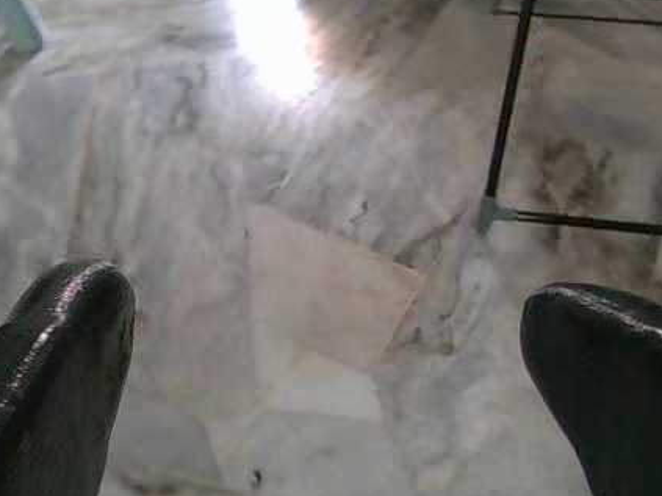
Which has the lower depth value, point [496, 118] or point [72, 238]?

Closer: point [72, 238]

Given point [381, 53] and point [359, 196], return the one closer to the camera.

Point [359, 196], by the look of it.

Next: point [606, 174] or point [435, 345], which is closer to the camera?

Going with point [435, 345].

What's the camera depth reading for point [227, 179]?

1.122m, roughly.

